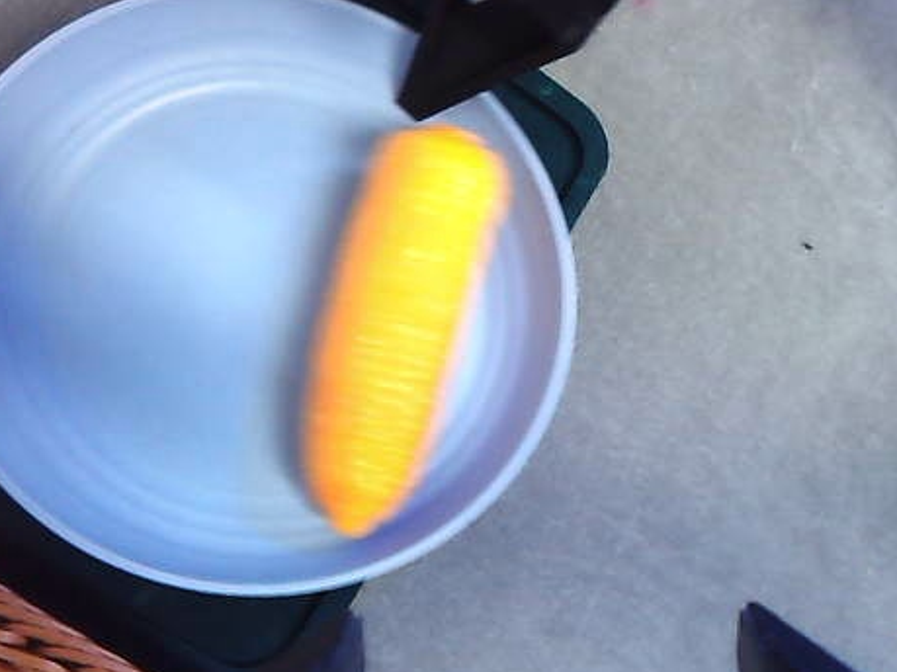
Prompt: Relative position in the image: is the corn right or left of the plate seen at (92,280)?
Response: right

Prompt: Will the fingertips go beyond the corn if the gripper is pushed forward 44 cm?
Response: yes

